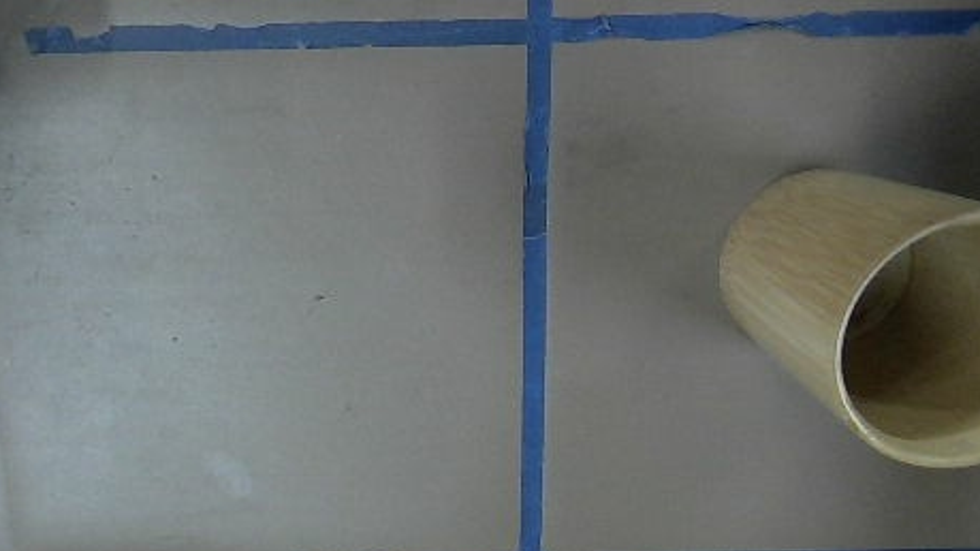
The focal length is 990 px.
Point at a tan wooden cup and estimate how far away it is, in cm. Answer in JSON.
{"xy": [912, 319], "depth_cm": 40.7}
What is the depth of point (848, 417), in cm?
30.8
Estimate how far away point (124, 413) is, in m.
0.443
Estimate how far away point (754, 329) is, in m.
0.390
